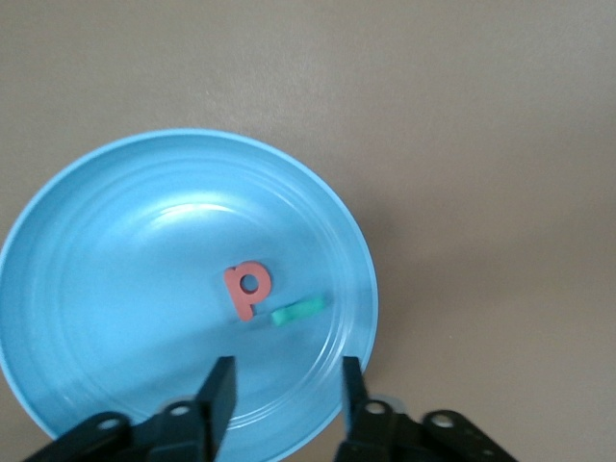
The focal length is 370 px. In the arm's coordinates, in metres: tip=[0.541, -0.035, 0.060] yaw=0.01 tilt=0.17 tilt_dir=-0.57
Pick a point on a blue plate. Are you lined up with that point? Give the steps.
Blue plate: pixel (118, 313)
Where the gripper would land: (279, 322)
Error right in the image ≈ -0.091 m
Error up in the image ≈ 0.011 m
Image right, in the arm's axes = (cos(yaw), sin(yaw)) = (cos(0.01), sin(0.01)) = (1.000, 0.010)
Image up, in the arm's axes = (-sin(yaw), cos(yaw)) = (-0.010, 1.000)
Move = error right × image right + error up × image up = -0.091 × (1.000, 0.010) + 0.011 × (-0.010, 1.000) = (-0.091, 0.010) m
Goal = tip + move = (0.541, -0.035) + (-0.091, 0.010) = (0.450, -0.025) m
Length of the move = √((-0.091)² + 0.010²) = 0.092 m
Lined up (within 0.02 m)? 0.092 ≥ 0.02, so no
